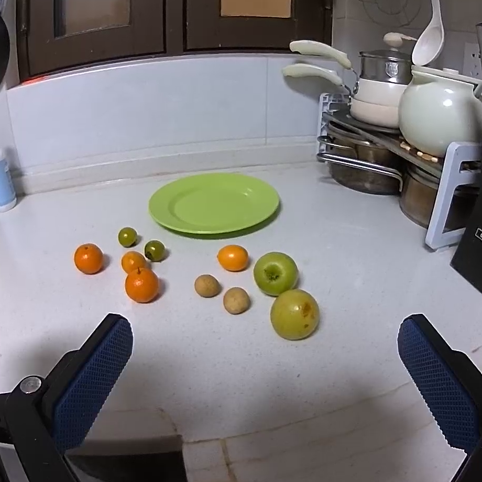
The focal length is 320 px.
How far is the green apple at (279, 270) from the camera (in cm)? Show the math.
True span ≈ 5.0 cm
Edges: (255, 282), (295, 264)
Span in the image = √((295 − 255)² + (282 − 264)²) = 44 px
Depth = focal length × true span / span in the image = 320 × 5.0 / 44 = 36.4 cm
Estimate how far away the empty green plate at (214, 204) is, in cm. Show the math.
True span ≈ 22.2 cm
Edges: (148, 205), (280, 205)
Span in the image = 280 − 148 = 132 px
Depth = focal length × true span / span in the image = 320 × 22.2 / 132 = 53.8 cm
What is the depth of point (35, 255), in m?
0.408
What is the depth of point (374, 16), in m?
0.590
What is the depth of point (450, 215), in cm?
41.5
